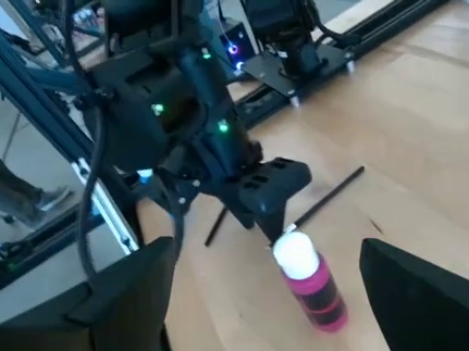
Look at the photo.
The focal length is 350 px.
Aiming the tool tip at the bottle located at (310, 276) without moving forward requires 4 cm to the right and 8 cm down.
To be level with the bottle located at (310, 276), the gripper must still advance 11 cm.
